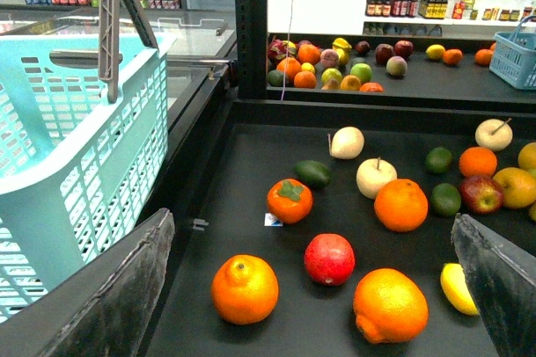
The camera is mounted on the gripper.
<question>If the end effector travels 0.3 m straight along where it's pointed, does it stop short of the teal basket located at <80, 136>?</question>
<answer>No</answer>
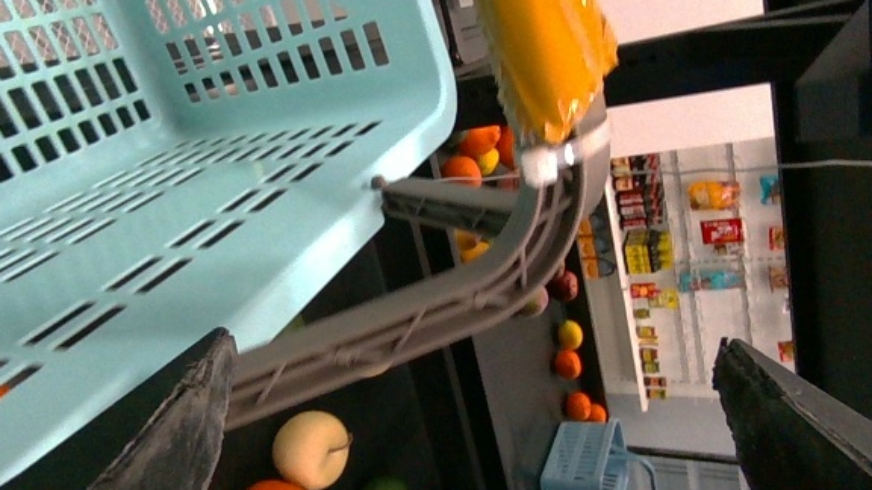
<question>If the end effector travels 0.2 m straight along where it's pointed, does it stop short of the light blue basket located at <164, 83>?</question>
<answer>Yes</answer>
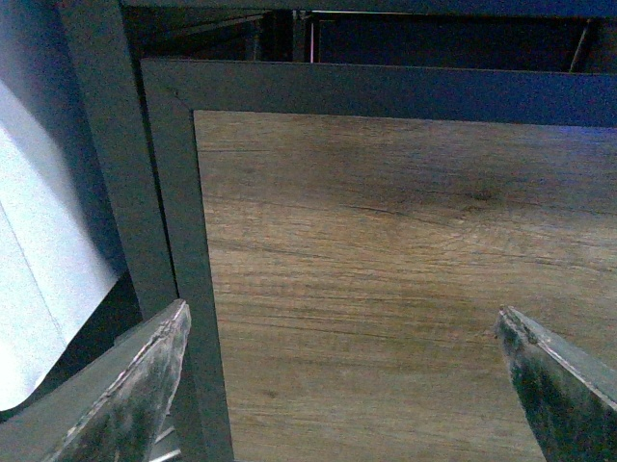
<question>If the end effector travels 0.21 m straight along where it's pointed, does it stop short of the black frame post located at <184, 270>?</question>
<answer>No</answer>
